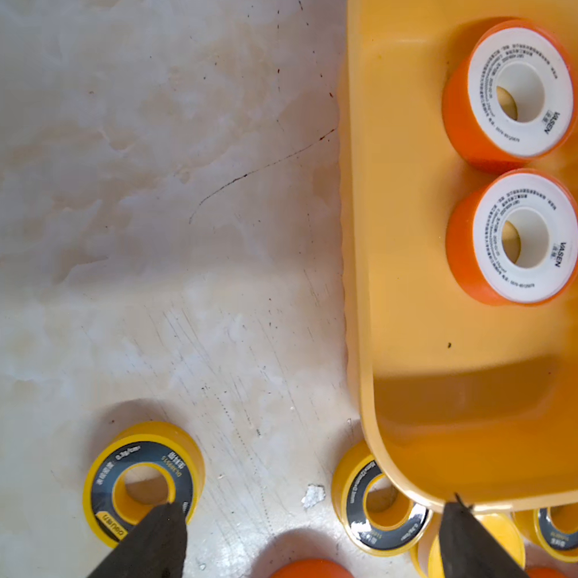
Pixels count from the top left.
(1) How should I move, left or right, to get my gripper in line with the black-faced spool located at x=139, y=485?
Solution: Left
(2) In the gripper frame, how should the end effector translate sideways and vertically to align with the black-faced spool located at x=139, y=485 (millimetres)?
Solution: Left by 85 millimetres, then down by 77 millimetres
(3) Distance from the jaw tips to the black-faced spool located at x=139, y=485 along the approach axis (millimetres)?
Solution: About 78 millimetres
